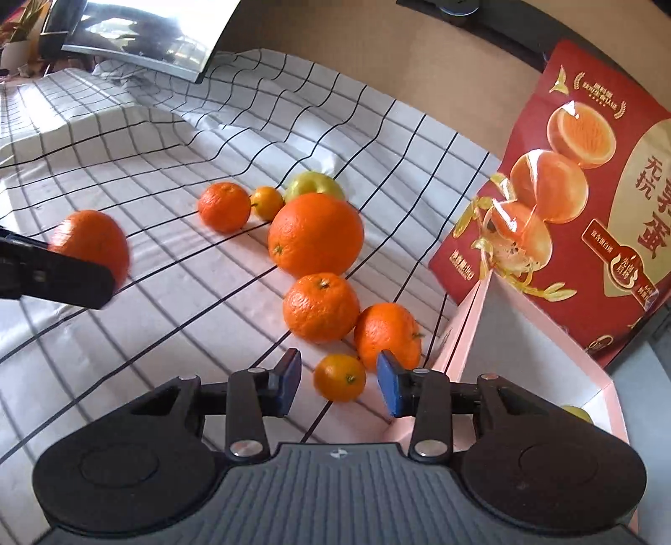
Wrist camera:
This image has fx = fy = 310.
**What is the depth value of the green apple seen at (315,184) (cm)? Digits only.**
27.6

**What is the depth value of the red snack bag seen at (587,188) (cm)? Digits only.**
21.7

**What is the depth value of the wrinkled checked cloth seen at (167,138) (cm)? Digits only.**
32.9

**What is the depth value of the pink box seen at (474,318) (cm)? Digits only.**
18.6

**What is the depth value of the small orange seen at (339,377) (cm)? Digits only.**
16.2

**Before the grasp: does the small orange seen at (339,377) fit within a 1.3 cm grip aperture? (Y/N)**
N

